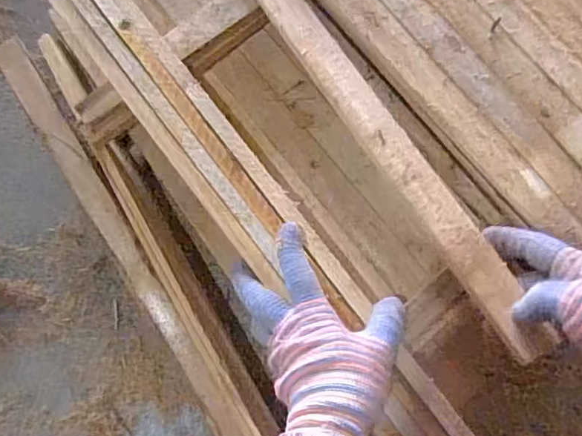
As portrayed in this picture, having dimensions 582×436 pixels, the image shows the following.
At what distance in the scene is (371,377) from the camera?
362 millimetres

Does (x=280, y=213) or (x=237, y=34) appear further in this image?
(x=237, y=34)

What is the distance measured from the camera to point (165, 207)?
0.534 metres

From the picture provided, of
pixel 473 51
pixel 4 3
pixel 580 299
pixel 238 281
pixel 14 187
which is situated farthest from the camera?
pixel 4 3

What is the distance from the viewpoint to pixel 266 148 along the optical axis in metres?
0.520

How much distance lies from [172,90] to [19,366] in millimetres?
302

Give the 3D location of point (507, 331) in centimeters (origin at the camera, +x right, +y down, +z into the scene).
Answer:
(15.7, 8.3, 41.0)

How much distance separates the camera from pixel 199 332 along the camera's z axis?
476 millimetres

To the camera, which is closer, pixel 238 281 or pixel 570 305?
pixel 570 305

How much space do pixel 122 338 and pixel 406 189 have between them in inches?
12.04

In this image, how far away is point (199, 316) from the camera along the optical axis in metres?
0.481

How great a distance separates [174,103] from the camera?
46.7 centimetres

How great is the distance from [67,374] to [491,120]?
0.445 metres

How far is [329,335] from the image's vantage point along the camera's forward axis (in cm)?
37.5

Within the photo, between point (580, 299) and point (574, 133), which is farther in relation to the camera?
point (574, 133)

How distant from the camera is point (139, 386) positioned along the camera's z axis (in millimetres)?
528

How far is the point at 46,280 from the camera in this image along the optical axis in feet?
1.823

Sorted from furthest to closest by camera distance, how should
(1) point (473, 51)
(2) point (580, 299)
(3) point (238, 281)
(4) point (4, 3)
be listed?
(4) point (4, 3) > (1) point (473, 51) > (3) point (238, 281) > (2) point (580, 299)

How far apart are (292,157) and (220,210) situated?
10.8 centimetres

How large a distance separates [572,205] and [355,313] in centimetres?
19.5

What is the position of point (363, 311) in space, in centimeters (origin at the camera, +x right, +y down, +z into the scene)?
(5.4, 7.0, 42.3)

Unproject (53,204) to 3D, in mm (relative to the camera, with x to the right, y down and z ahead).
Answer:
(-246, -14, 577)

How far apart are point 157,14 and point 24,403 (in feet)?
1.312
